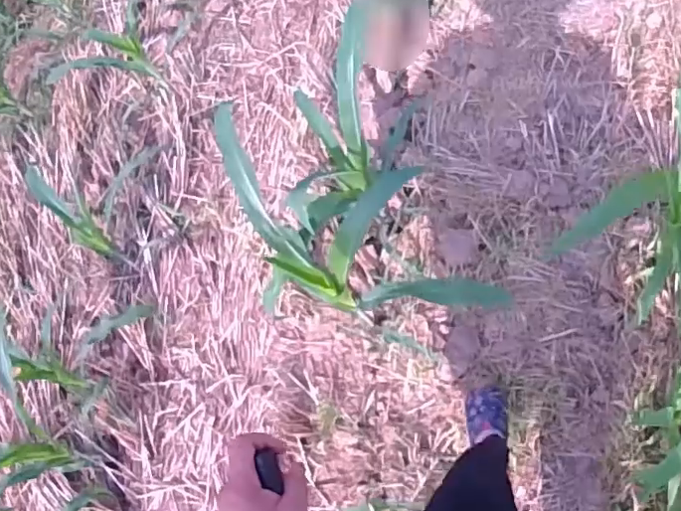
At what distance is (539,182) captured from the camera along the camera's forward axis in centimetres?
124.2

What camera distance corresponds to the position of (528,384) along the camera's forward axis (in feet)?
3.780

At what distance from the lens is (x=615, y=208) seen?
3.926ft

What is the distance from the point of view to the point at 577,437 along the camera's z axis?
1.093 metres

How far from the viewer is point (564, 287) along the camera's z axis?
47.09 inches

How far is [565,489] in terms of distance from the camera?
3.504ft

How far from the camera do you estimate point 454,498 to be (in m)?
0.797

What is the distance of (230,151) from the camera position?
3.353ft

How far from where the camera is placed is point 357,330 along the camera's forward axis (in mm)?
1363

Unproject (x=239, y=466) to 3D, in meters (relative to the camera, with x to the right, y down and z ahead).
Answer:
(-0.085, 0.156, 0.456)
